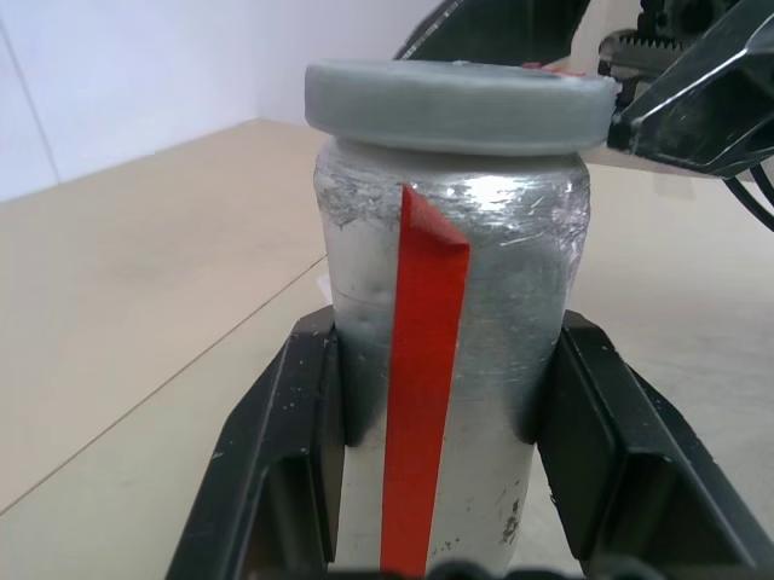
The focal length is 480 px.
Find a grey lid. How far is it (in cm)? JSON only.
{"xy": [450, 108], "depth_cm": 5.7}
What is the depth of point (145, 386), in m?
0.273
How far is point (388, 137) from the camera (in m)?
0.060
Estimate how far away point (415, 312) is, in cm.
6.5
